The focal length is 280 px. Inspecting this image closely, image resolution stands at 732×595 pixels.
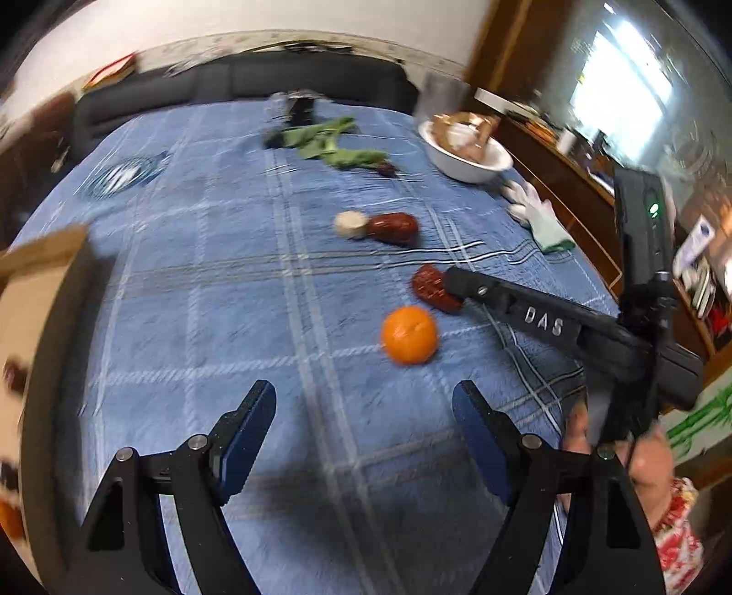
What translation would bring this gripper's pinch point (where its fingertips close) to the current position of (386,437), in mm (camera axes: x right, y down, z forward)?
(13, 39, 17)

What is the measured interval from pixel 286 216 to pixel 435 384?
19.0 cm

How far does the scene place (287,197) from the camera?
0.844 feet

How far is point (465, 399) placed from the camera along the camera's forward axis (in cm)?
10.3

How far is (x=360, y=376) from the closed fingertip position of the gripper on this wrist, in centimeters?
3.8

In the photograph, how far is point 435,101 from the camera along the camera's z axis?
1.326 ft

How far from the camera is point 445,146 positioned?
35.2 centimetres

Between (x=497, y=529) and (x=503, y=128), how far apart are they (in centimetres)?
110.0

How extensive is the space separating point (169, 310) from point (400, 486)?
0.19 metres

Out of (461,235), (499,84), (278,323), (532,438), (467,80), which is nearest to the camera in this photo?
(532,438)

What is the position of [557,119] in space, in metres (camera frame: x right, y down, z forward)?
(0.763, -0.749, 0.726)

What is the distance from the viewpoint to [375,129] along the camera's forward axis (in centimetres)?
44.8

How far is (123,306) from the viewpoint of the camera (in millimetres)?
153

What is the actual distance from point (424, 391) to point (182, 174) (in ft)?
1.16

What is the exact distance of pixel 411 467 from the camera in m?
0.14

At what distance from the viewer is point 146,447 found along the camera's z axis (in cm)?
10.8

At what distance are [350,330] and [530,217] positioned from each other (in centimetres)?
31.2

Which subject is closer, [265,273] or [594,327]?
[594,327]

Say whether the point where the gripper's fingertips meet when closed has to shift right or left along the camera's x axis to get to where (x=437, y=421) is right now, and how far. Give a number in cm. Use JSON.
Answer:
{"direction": "right", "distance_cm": 4.5}

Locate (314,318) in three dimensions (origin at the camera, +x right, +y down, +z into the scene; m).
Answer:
(-0.033, 0.007, 0.187)

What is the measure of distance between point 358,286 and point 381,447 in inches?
4.63

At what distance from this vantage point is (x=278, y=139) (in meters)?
0.33

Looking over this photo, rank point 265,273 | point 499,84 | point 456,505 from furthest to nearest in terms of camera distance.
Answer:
point 499,84 > point 265,273 > point 456,505

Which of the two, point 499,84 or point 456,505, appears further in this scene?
point 499,84

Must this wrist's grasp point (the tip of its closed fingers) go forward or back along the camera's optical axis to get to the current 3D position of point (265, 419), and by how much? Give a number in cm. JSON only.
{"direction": "back", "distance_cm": 3.0}

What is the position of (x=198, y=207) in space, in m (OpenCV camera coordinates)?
(-0.163, -0.100, 0.230)

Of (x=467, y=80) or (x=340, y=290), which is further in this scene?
(x=467, y=80)
